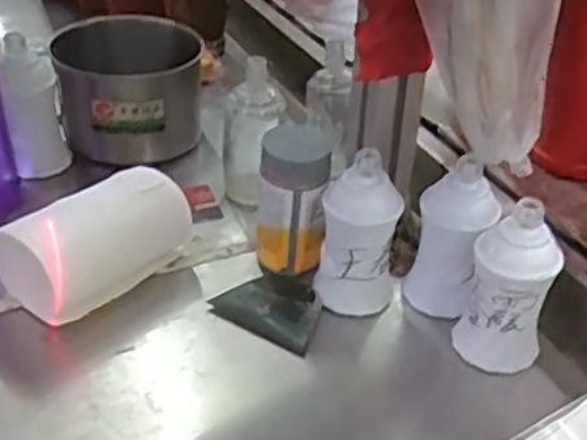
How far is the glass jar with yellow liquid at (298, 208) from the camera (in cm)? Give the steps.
Edge pixels: (299, 123), (290, 276)
Actual size ≈ 11.6 cm
Size in the image = √((299 - 290)² + (276 - 123)²) = 153 px
Focal length ≈ 760 px
Depth = focal length × actual size / size in the image = 760 × 11.6 / 153 = 57.6 cm
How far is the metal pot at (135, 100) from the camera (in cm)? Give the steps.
Edge pixels: (48, 46), (204, 46)
Actual size ≈ 14.8 cm
Size in the image = 204 - 48 = 156 px
Depth = focal length × actual size / size in the image = 760 × 14.8 / 156 = 72.1 cm
